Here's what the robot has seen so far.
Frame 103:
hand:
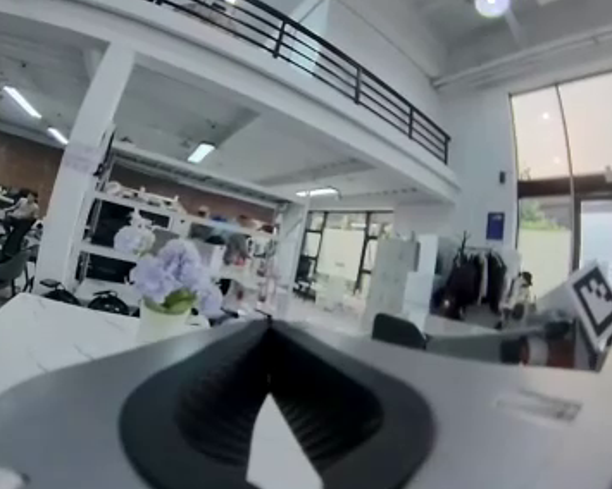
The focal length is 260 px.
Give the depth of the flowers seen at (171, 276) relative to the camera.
33 centimeters

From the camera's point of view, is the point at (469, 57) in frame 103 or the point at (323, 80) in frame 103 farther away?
the point at (469, 57) in frame 103

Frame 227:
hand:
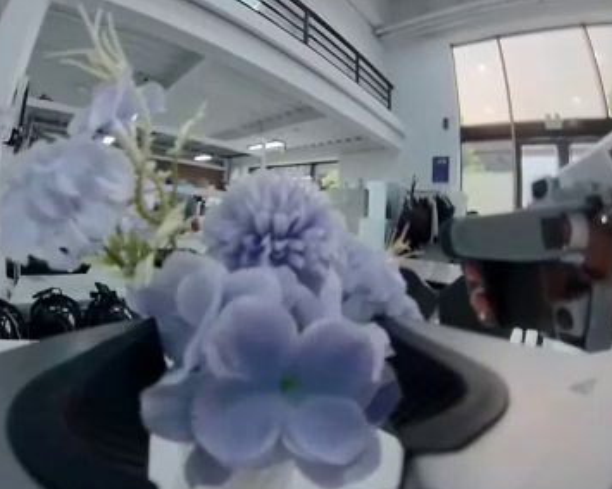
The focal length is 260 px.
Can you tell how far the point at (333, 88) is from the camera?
286 centimeters

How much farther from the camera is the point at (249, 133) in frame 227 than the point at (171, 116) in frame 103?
144 centimeters

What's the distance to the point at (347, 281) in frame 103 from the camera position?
642 centimeters

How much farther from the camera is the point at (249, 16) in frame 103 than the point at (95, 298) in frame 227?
91 centimeters

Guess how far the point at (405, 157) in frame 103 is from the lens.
357 centimeters

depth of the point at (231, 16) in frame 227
156 centimeters

